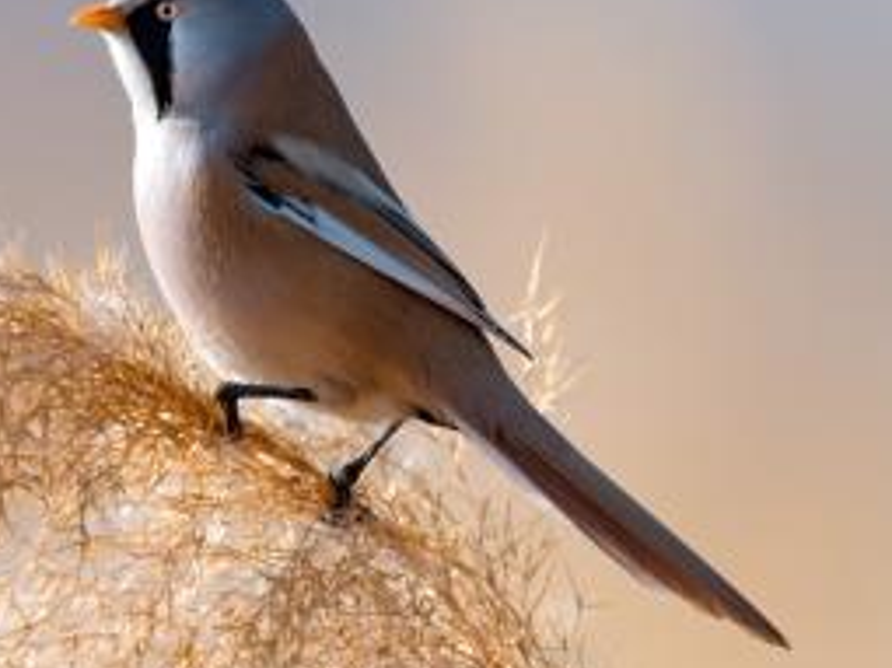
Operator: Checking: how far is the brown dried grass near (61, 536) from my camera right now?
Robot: Looks like 45.5 cm.
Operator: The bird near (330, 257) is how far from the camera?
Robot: It's 52.2 cm away.
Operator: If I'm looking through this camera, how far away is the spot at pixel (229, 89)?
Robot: Roughly 53.6 cm.
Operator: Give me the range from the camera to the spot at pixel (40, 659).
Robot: Its depth is about 45.2 cm.
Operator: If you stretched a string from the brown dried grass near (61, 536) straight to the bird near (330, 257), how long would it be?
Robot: Somewhere around 8.9 cm.
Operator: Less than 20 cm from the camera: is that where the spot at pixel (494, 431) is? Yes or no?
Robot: No
